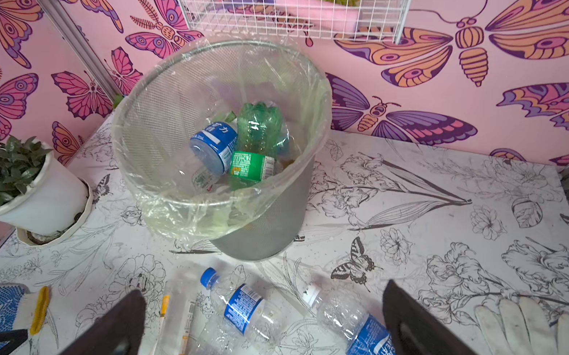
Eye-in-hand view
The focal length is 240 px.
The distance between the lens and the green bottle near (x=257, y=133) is 0.309 m.
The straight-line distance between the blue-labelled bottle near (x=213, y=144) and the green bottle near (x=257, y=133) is 0.060 m.
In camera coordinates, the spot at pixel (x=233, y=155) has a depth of 0.310 m.
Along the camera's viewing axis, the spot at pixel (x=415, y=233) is 0.489 m out.
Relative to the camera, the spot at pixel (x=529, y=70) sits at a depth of 0.423 m.
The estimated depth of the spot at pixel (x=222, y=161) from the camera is 0.311 m.
